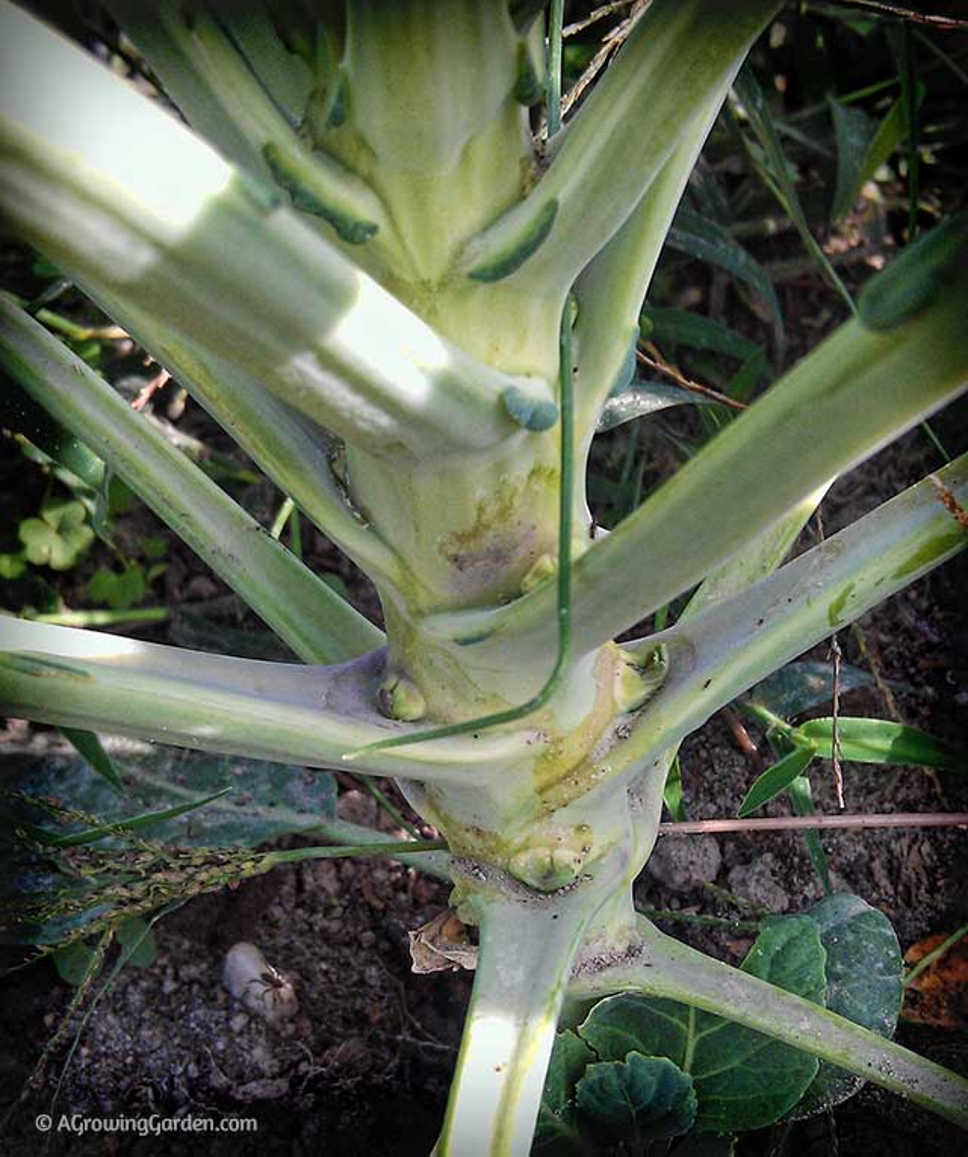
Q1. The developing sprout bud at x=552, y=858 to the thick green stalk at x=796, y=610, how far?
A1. 7.1 cm

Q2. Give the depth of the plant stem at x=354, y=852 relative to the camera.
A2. 39.8 cm

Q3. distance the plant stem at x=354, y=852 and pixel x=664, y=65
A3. 19.1 cm

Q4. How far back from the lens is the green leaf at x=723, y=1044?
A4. 39.6 cm

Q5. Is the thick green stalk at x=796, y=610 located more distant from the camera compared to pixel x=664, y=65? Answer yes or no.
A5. Yes

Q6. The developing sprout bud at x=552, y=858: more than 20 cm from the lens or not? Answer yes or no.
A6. Yes

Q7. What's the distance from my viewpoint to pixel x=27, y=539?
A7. 50.8 cm

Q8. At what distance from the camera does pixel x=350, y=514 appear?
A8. 34.0 cm

